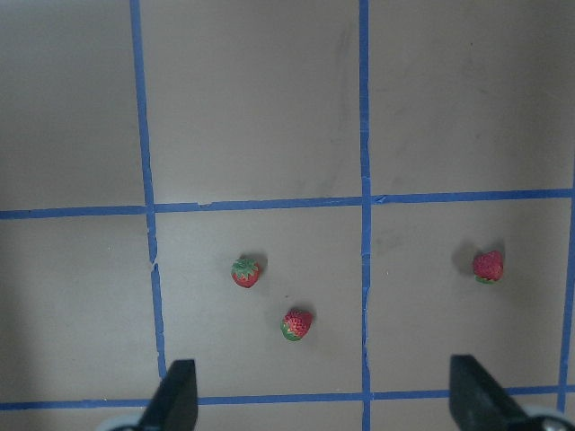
Estimate depth: point (372, 204). [cm] Number only.
46.9
What is the distance between the camera and point (313, 183) (cm)? Number only.
46.6
Give the depth of point (561, 109) relative to the camera. [cm] Number only.
45.1
Depth of point (183, 51) from the viewer (cm)? Number only.
44.4
Say the depth of point (241, 167). [cm] Number only.
46.3
